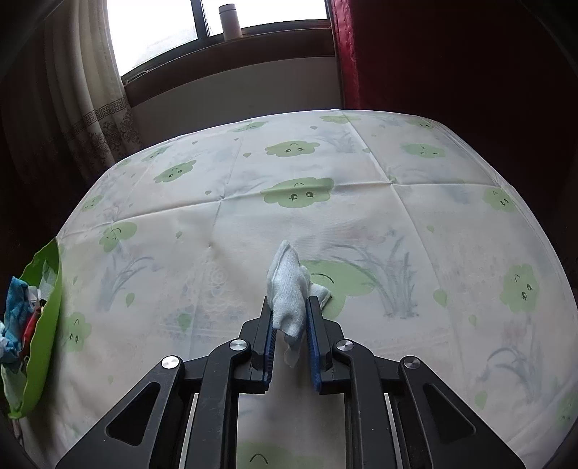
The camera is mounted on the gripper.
the camera and pixel (x=102, y=263) more than 40 centimetres apart? Yes or no?
=> no
Is it pixel (x=407, y=182) or the pale blue-white cloth at (x=287, y=288) that's closer to the camera?
=> the pale blue-white cloth at (x=287, y=288)
What's the z-distance of the table at (x=361, y=224) from the camera? No need to be exact. Don't use digits.
=> seventeen centimetres
I need the depth offset of pixel (x=449, y=86) relative to pixel (x=260, y=228), please. No need to be exact. Don't use digits.
=> seventeen centimetres
How long would a straight line from the pale blue-white cloth at (x=287, y=288) to the table at (x=361, y=224) be? No need to be exact. Don't use digits.
=> nine centimetres
Which is nearest the camera out of pixel (x=227, y=122) and pixel (x=149, y=272)?
=> pixel (x=149, y=272)
